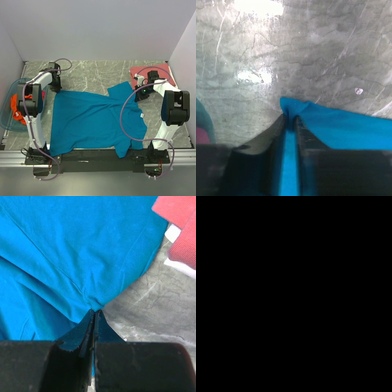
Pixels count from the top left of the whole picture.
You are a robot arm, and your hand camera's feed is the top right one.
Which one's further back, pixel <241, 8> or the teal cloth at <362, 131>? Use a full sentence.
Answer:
Looking at pixel <241, 8> and the teal cloth at <362, 131>, the one further back is the teal cloth at <362, 131>.
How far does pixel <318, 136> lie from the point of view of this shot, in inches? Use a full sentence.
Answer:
The camera is separated from pixel <318, 136> by 6.3 in.
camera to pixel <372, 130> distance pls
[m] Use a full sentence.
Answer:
Pixel <372, 130> appears at a camera distance of 0.153 m.
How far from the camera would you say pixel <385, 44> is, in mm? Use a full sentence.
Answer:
Looking through the camera, pixel <385, 44> is about 119 mm away.
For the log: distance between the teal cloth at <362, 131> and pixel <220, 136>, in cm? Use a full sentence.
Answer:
A straight line from the teal cloth at <362, 131> to pixel <220, 136> would be 14.5 cm long.
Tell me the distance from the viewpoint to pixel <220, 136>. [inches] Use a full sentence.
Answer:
Pixel <220, 136> appears at a camera distance of 6.6 in.
